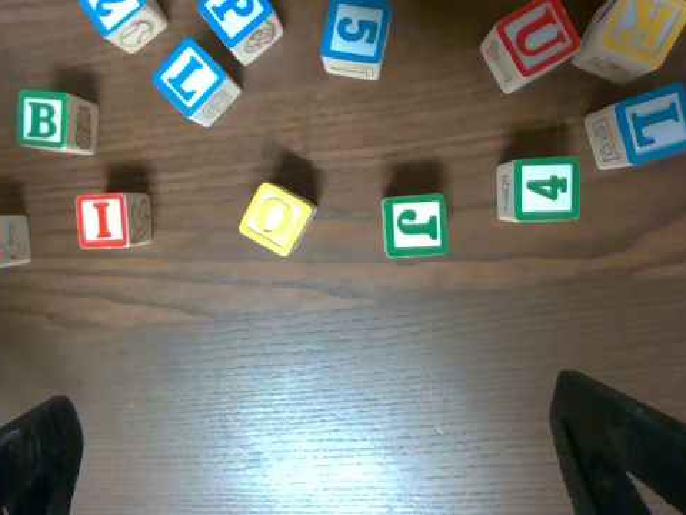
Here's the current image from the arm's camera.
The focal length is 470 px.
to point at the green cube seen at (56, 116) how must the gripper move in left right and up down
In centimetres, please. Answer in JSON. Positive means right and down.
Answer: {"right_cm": -13, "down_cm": -4}
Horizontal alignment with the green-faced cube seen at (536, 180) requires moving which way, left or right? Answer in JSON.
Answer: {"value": "right"}
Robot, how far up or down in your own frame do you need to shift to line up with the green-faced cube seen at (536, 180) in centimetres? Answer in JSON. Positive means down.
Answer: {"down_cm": -1}
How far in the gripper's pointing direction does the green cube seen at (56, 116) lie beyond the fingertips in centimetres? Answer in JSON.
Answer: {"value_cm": 19}
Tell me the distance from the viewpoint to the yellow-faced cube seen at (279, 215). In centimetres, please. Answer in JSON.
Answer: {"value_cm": 24}
